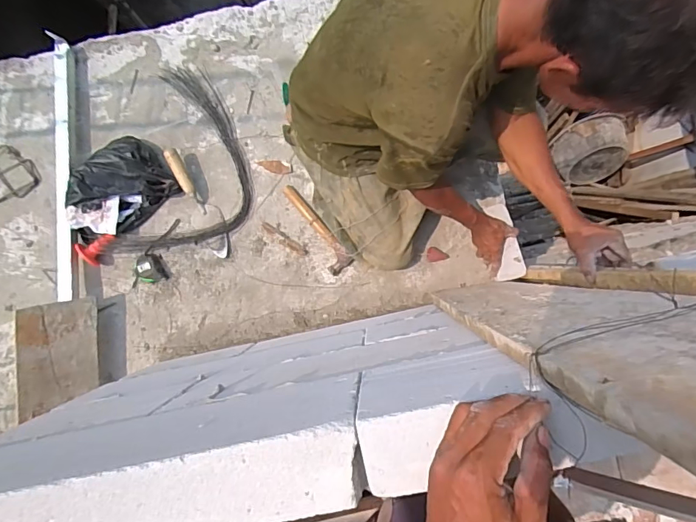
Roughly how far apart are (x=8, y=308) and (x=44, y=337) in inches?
11.03

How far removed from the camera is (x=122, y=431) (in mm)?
614

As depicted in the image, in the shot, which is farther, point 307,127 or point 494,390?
point 307,127

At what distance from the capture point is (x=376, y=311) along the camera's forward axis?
1.222m

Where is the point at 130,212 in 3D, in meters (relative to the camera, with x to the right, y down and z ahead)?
(-0.587, -0.132, 1.212)

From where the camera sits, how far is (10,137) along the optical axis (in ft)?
4.209

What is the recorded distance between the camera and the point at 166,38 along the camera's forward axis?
1.275 metres

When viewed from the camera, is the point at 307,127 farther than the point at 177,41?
No

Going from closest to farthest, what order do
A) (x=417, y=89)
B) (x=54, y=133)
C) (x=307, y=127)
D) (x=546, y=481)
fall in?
(x=546, y=481), (x=417, y=89), (x=307, y=127), (x=54, y=133)

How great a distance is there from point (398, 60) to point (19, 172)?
117.4 centimetres

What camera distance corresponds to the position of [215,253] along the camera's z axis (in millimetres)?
1240

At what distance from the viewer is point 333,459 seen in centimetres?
39.1

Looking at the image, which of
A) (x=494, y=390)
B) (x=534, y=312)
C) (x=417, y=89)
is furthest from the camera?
(x=417, y=89)

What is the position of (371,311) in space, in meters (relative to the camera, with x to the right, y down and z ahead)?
(0.064, 0.138, 1.222)

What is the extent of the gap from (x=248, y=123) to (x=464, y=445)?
43.95 inches

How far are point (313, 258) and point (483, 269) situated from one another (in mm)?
458

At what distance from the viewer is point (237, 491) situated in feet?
1.302

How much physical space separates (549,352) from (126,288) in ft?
3.804

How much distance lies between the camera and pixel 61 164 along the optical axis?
122.0cm

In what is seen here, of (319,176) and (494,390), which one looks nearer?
(494,390)

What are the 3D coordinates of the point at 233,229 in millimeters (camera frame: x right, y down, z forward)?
(-316, -88, 1242)

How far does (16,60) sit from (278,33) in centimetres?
75.3

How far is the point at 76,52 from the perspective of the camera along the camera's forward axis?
49.43 inches
